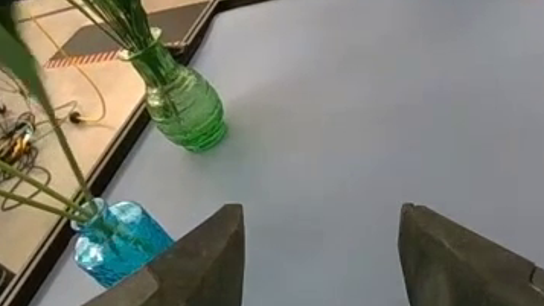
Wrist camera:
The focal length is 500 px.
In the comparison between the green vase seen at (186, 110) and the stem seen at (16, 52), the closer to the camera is the stem.
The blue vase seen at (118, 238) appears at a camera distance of 37 cm.
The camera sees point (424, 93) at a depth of 46 cm.
